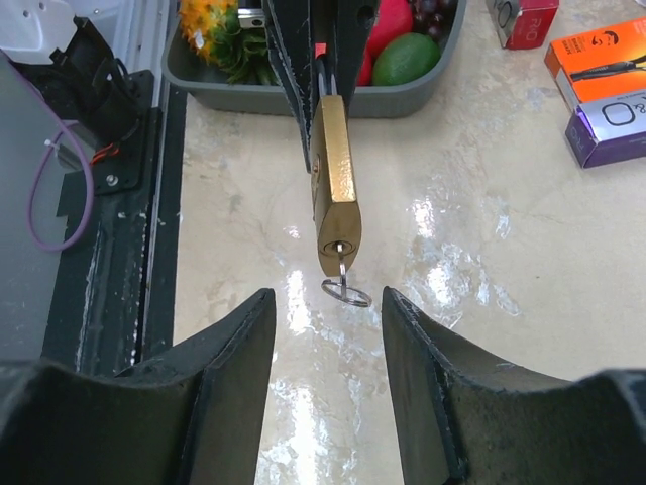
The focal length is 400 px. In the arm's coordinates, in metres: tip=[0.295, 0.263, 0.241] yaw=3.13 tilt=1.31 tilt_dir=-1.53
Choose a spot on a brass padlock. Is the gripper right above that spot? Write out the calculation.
Brass padlock: pixel (337, 214)
Where the gripper would land: (377, 373)
Gap right in the image ≈ 0.008 m, ignoring height (the point only appears left of the landing spot because of the viewpoint)
Gap up in the image ≈ 0.023 m
Image right, in the arm's axes = (cos(yaw), sin(yaw)) = (cos(3.13), sin(3.13)) = (-1.000, 0.012)
Image up, in the arm's axes = (-sin(yaw), cos(yaw)) = (-0.012, -1.000)
Move = gap right × image right + gap up × image up = 0.008 × (-1.000, 0.012) + 0.023 × (-0.012, -1.000) = (-0.008, -0.023) m
Target = tip + move = (0.295, 0.263) + (-0.008, -0.023) = (0.287, 0.240) m
Length of the move = √((-0.008)² + (-0.023)²) = 0.024 m
Lined up (within 0.02 m)? 0.024 ≥ 0.02, so no
